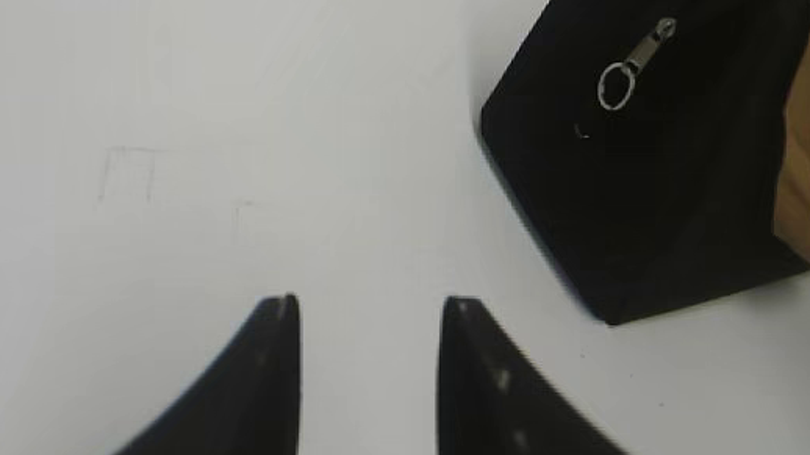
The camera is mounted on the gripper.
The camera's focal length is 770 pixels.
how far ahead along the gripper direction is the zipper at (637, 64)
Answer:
263 mm
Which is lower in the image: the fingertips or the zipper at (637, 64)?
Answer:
the fingertips
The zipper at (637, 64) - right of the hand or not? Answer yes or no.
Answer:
yes
